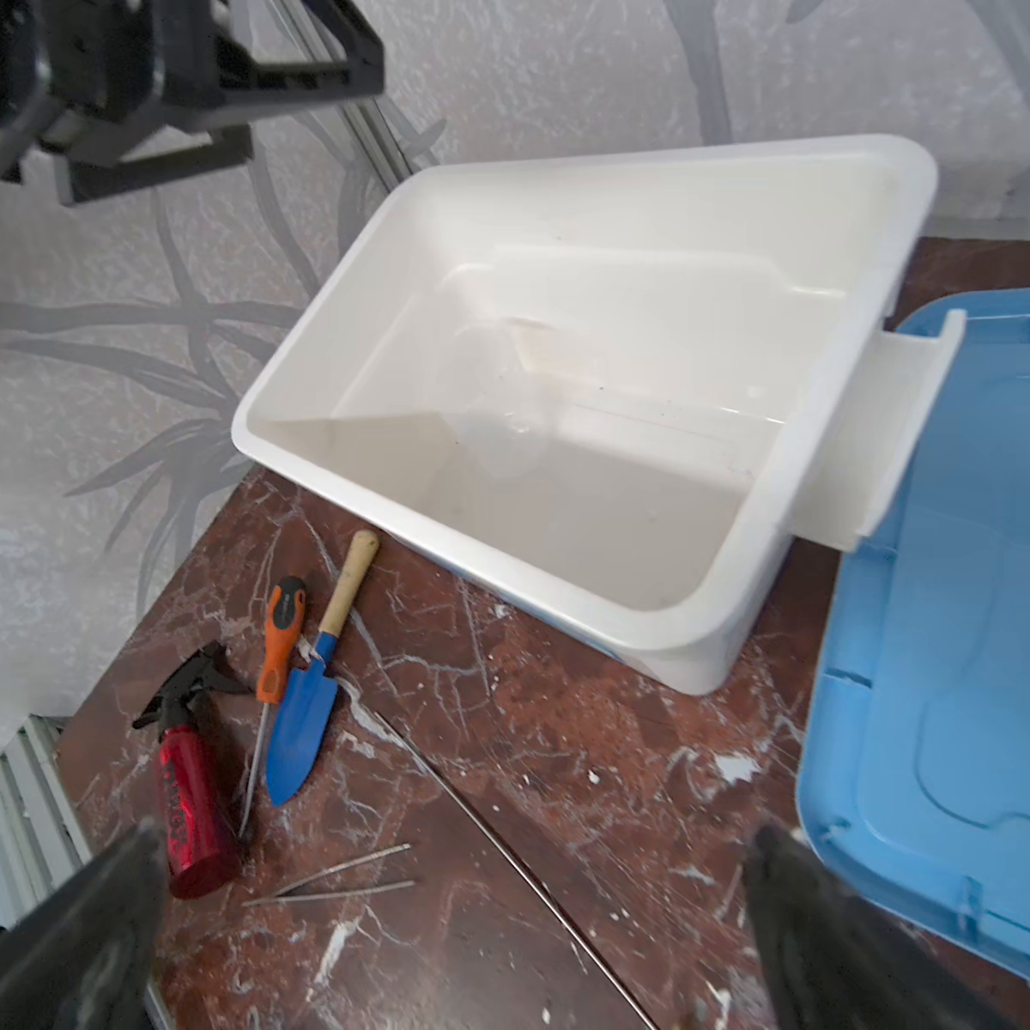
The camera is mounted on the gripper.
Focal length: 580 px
If this photo were cut into a left photo and a right photo, which one, left or right, would the blue trowel mostly fit into?
Answer: left
Which side edge of the image is the blue trowel not close to, left or right?
Answer: right
